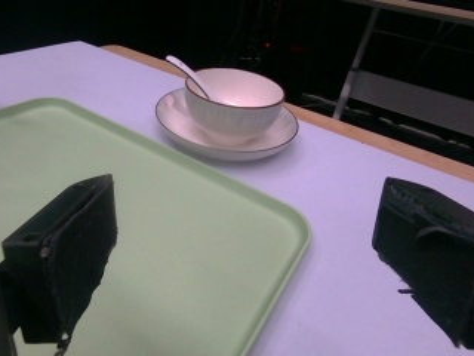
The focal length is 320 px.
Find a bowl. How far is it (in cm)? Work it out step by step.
Position in the image: (233, 119)
Opposite edges: (187, 106), (282, 106)
Span in the image = 282 - 187 = 95 px
True span ≈ 10.3 cm
Depth = focal length × true span / span in the image = 320 × 10.3 / 95 = 34.7 cm
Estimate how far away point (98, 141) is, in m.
0.369
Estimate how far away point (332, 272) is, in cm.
26.1
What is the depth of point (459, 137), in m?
1.885
